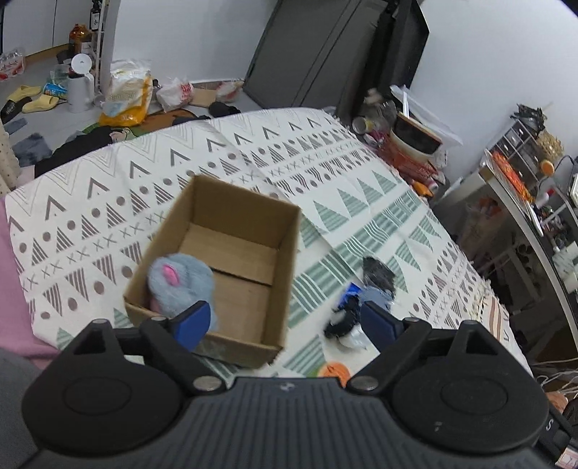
**What's the camera's distance to the cardboard box seen at (231, 267)? Reply in plain English.**
Roughly 14.3 inches.

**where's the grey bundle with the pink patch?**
inside the cardboard box

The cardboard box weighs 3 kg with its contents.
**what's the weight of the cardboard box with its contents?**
The cardboard box weighs 3 kg with its contents.

**What distance is point (300, 84) from the camera at? Reply in plain English.**
I'd estimate 51.2 inches.

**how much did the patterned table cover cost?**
can't tell from the photo

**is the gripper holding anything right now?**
no, nothing

